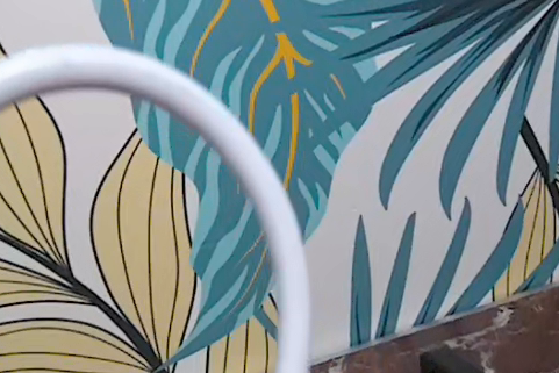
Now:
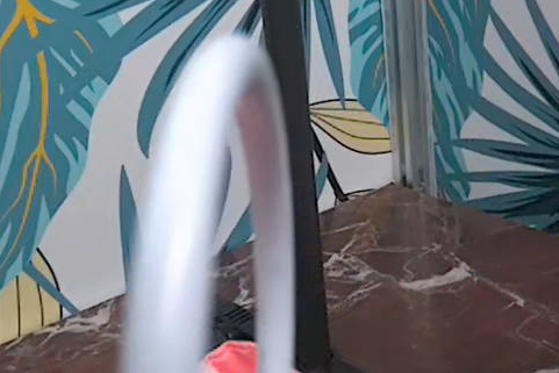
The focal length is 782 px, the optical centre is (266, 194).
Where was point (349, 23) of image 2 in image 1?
out of view
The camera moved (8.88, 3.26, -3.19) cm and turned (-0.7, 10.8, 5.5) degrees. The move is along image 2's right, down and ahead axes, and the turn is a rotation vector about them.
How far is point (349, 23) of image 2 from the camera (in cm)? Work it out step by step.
Same point in image 1: out of view, so can't triangulate
Depth by eye ≈ 85.3 cm
